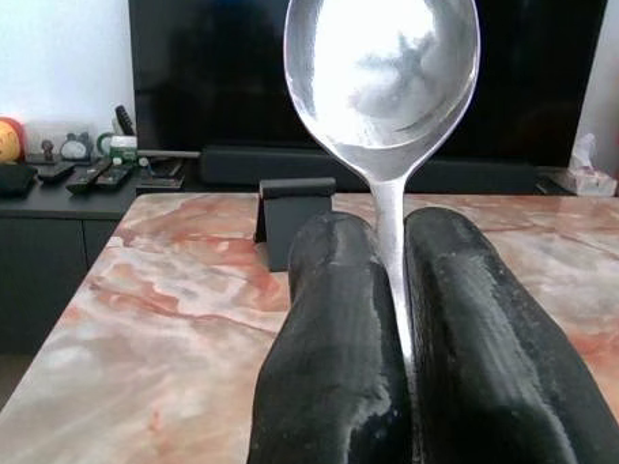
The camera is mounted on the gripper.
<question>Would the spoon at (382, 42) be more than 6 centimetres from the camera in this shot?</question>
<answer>Yep.</answer>
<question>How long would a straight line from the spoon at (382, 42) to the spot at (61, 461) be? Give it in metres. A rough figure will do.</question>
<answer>Roughly 0.27 metres.</answer>
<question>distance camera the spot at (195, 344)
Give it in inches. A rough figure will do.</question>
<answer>Roughly 15 inches.</answer>
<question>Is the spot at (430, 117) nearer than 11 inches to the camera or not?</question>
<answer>Yep.</answer>
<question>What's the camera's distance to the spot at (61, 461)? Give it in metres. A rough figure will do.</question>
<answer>Roughly 0.28 metres.</answer>
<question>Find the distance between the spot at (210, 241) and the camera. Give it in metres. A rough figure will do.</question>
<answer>Roughly 0.57 metres.</answer>
